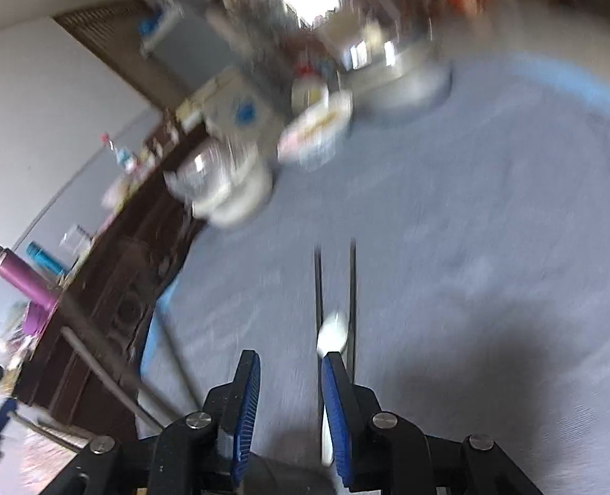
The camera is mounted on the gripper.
Camera distance of the white spoon at (332, 333), in feet?

It's 1.0 feet away.

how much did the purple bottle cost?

can't tell what the purple bottle cost from a photo.

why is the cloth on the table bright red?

the cloth isn't red, it's a greyish blue.

Has the point at (279, 207) got more than 1 foot of space between it and the camera?

yes

Let me know the depth of the point at (207, 88). In feet, please.

I'd estimate 6.3 feet.

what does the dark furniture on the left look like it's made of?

dark wood, by the look of it

